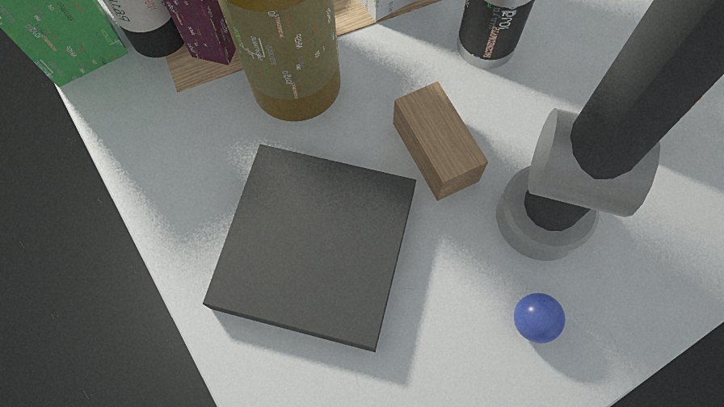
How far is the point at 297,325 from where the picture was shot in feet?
1.420

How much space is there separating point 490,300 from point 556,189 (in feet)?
0.447

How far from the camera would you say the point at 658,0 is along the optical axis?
0.250 m

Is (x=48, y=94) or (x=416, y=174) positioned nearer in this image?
(x=416, y=174)

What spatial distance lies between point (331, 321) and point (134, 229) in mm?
202

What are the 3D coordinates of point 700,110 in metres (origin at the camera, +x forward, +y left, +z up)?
(0.525, -0.326, 0.090)

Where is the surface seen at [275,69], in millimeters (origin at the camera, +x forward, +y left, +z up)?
(445, 71, 110)

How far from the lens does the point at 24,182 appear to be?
1.514m

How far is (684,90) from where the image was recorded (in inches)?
10.38

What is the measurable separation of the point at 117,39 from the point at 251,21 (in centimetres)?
21.8

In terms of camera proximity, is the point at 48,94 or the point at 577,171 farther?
the point at 48,94

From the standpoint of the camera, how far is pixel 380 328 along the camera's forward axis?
431 mm

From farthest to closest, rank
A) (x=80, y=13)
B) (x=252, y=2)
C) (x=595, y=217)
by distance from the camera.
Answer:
(x=80, y=13) → (x=595, y=217) → (x=252, y=2)

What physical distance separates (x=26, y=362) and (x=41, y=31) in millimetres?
1151

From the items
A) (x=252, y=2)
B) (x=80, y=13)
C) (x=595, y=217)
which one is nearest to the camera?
(x=252, y=2)

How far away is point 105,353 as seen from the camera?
4.418 ft

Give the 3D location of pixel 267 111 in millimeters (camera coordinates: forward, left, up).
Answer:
(524, 91, 89)

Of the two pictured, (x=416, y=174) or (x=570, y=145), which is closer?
(x=570, y=145)

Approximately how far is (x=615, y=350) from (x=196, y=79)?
17.94 inches

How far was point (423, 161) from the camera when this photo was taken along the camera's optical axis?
1.591 ft

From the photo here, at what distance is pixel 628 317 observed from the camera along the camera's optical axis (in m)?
0.456

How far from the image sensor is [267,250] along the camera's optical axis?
45.5 centimetres

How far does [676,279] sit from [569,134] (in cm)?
20.8
